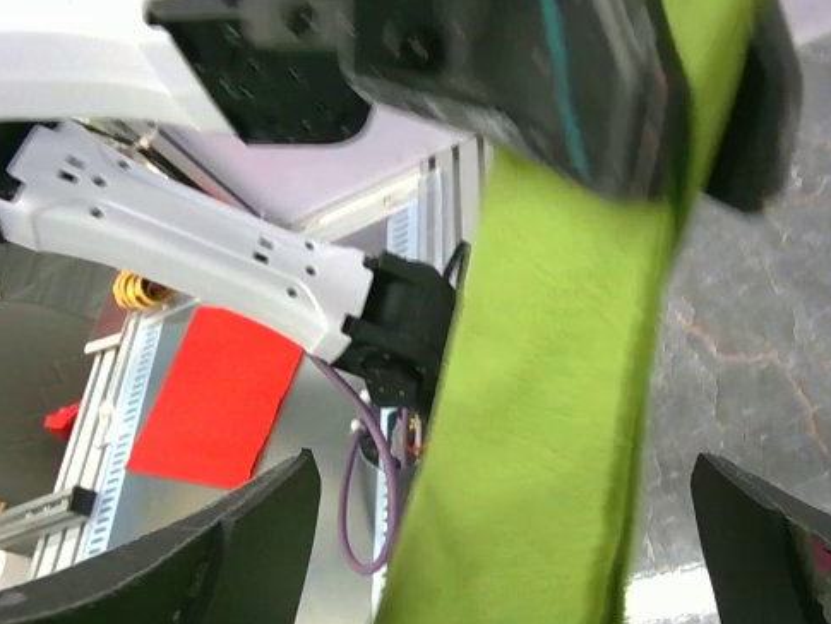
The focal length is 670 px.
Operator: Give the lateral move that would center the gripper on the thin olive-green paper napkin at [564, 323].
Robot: 0.8 cm right.
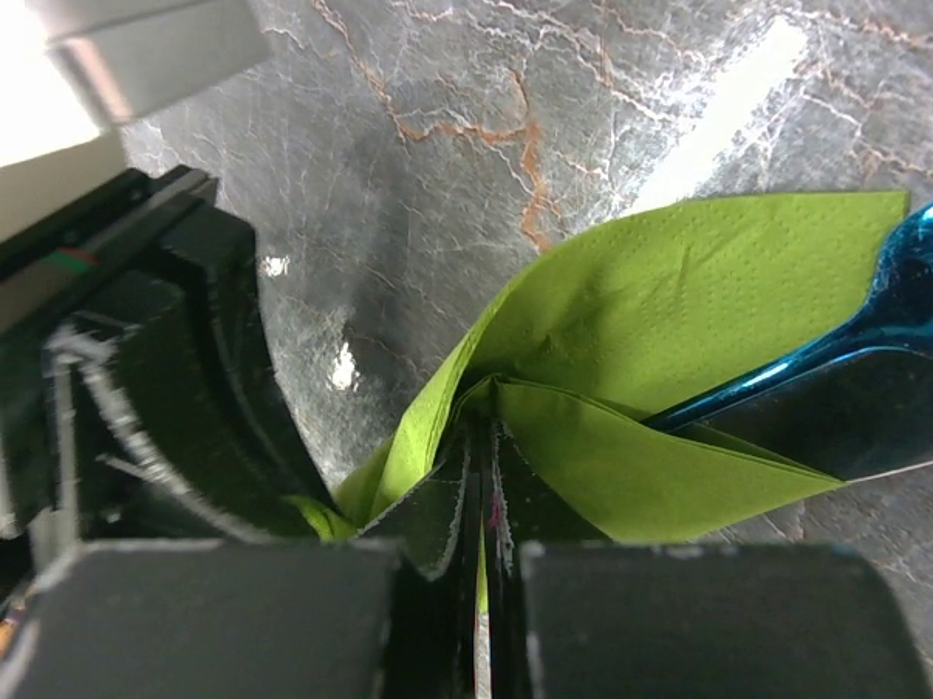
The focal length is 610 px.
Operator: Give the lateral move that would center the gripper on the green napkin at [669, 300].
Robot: 3.4 cm right.
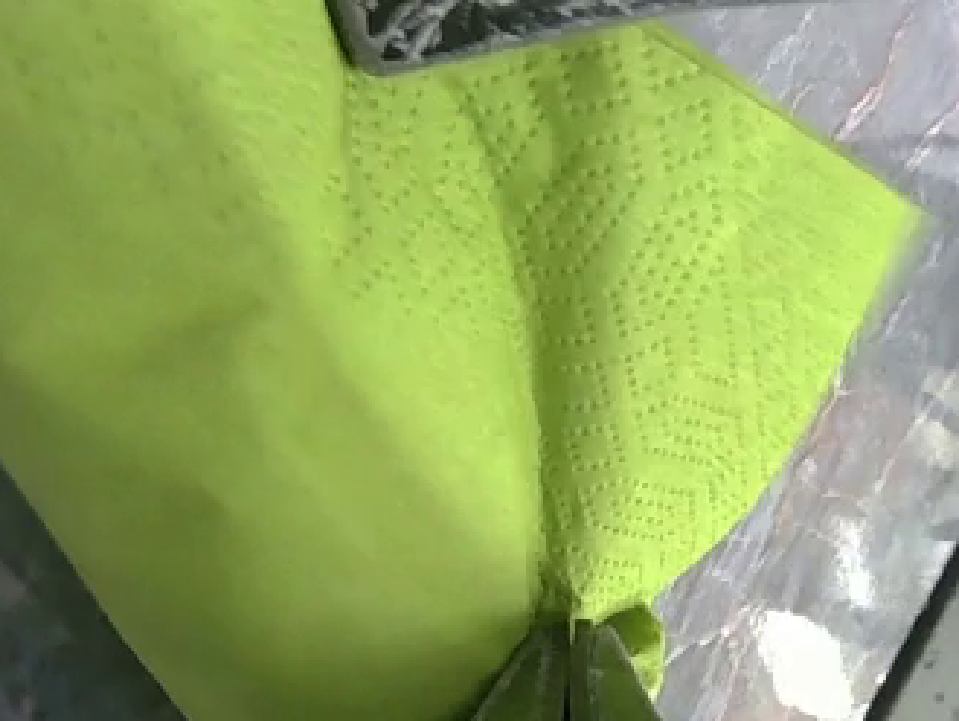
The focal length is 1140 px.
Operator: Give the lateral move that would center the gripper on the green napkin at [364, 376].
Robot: 1.8 cm left.
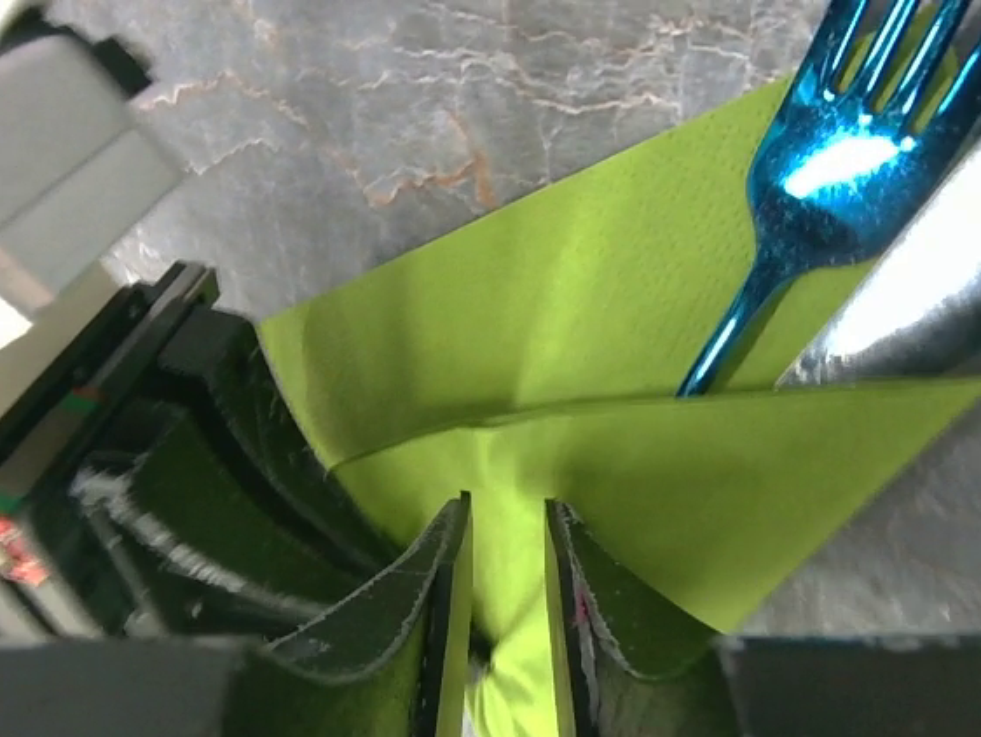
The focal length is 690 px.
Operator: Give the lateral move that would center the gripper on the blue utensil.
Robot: 4.8 cm right.
